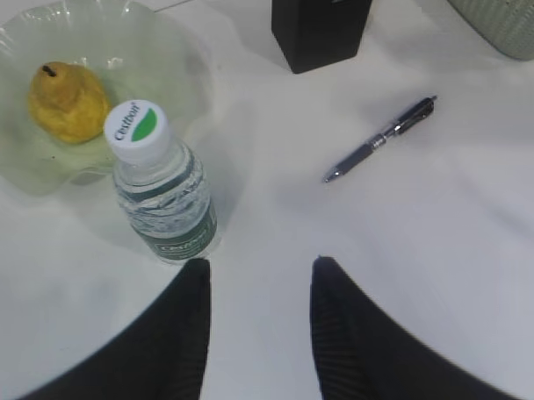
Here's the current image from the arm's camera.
I need to line up with the yellow pear. How far sideways?
1: 16.2 centimetres to the left
2: 16.2 centimetres to the right
Answer: 1: 16.2 centimetres to the left
I need to line up with the wavy green plate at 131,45. How far sideways?
1: 13.1 centimetres to the left
2: 13.1 centimetres to the right
Answer: 1: 13.1 centimetres to the left
I need to line up with the bottle. How far sideways?
1: 5.6 centimetres to the left
2: 5.6 centimetres to the right
Answer: 1: 5.6 centimetres to the left
I need to line up with the pen at 422,110. How far sideways?
1: 15.9 centimetres to the right
2: 15.9 centimetres to the left
Answer: 1: 15.9 centimetres to the right
if the hand moves 10 centimetres straight ahead, does it still fall short of the yellow pear
1: Yes
2: No
Answer: 1: Yes
In the approach direction, what's the distance between the fingertips and the wavy green plate?
1: 73.5 centimetres
2: 36.7 centimetres
Answer: 2: 36.7 centimetres
How much approach distance remains between the fingertips and the bottle?
1: 5.8 centimetres
2: 2.6 centimetres
3: 12.7 centimetres
Answer: 3: 12.7 centimetres
